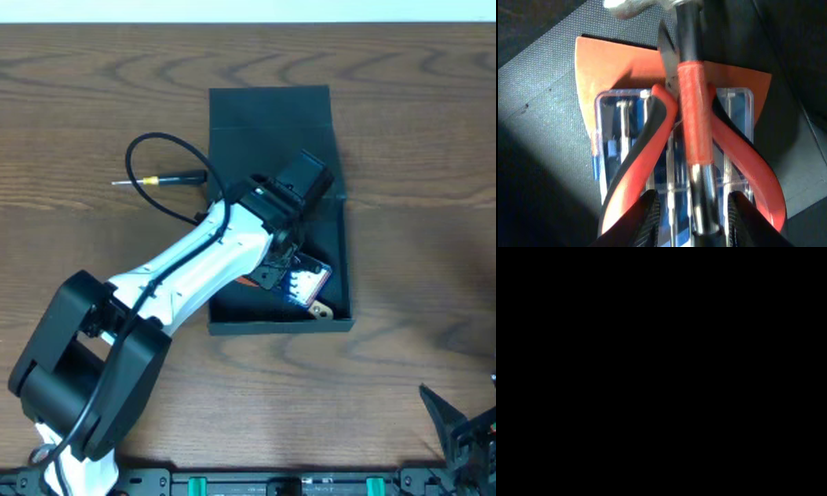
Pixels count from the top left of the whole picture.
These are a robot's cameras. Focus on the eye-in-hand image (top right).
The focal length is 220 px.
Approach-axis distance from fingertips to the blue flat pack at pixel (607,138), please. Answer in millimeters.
10 mm ahead.
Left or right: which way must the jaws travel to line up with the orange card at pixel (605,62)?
From what I can see, left.
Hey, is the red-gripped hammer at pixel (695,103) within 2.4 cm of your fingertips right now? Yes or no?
No.
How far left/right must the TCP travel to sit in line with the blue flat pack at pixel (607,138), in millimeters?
Around 35 mm left.
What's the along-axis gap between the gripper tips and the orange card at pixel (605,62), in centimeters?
About 3.0 cm, forward only.
